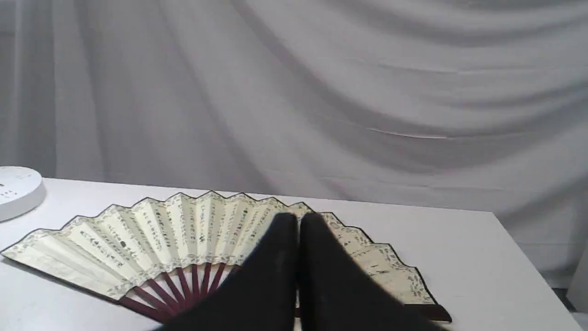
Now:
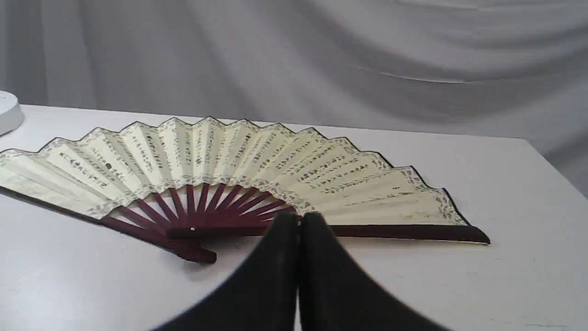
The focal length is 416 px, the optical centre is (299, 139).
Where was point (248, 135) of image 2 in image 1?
[245, 210]
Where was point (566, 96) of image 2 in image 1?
[545, 152]
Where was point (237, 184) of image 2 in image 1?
[235, 263]
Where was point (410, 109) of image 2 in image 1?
[399, 162]
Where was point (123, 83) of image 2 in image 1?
[129, 137]
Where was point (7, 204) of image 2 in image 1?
[37, 285]
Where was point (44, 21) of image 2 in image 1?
[57, 81]
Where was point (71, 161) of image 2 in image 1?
[91, 239]
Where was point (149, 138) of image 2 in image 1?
[158, 214]
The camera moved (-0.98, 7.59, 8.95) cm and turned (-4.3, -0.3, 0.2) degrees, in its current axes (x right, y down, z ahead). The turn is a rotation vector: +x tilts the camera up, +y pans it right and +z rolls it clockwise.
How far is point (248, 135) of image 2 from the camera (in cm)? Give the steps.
In image 1: (245, 210)
Lens distortion: small
Corrected for the turn = (245, 210) rotated by (4.3, 0.3, -0.2) degrees = (248, 178)
Parallax in y = 178 - 135 = 43 px
Pixels from centre = 178 - 139 = 39 px
Depth = (focal length × move down - pixels from centre × move ahead) / parallax = (416 × 7.59 - 39 × 8.95) / 43 = (3157.44 - 349.05) / 43 = 2808.39 / 43 = 65.3 cm
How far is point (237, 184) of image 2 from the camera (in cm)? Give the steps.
In image 1: (235, 263)
Lens distortion: small
Corrected for the turn = (235, 263) rotated by (4.3, 0.3, -0.2) degrees = (239, 230)
Parallax in y = 230 - 184 = 46 px
Pixels from centre = 230 - 139 = 91 px
Depth = (focal length × move down - pixels from centre × move ahead) / parallax = (416 × 7.59 - 91 × 8.95) / 46 = (3157.44 - 814.45) / 46 = 2342.99 / 46 = 50.9 cm
